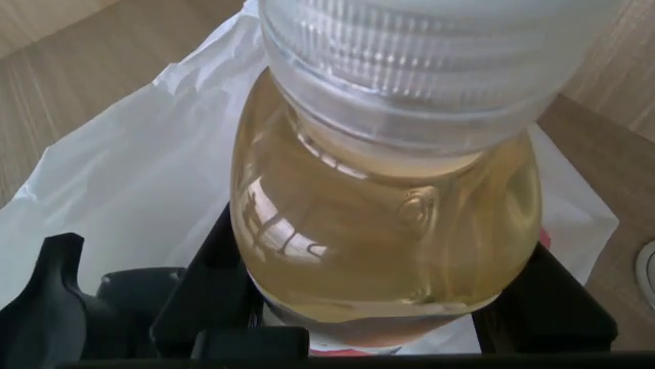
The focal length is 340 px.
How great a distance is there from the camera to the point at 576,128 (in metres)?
0.24

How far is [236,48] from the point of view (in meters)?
0.20

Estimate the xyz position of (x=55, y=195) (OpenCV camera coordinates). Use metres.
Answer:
(-0.146, 0.007, 0.178)

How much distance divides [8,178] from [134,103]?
15.7cm

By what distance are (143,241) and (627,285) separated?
283 millimetres

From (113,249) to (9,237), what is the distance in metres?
0.05

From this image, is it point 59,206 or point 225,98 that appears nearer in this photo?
point 59,206

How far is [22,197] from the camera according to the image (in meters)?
0.17

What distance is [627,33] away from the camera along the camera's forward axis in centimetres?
19.5

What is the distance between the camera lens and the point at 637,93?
0.21 meters

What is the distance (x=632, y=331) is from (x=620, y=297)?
0.69 inches

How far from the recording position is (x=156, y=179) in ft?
0.68

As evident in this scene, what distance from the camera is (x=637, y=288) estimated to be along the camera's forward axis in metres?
0.18

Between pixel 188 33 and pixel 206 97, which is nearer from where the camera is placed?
pixel 206 97

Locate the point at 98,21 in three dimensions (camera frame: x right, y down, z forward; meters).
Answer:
(-0.277, -0.198, 0.401)

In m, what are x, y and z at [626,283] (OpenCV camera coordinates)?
(0.171, 0.057, 0.185)

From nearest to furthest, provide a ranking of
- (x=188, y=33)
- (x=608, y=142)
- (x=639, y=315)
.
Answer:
(x=639, y=315)
(x=608, y=142)
(x=188, y=33)

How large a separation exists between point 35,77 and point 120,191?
0.26 metres

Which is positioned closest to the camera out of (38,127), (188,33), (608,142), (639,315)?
(639,315)

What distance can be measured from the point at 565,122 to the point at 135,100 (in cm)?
30.5

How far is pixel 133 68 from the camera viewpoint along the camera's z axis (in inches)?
13.42

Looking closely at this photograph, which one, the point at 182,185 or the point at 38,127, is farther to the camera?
the point at 38,127

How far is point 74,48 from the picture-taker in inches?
14.64
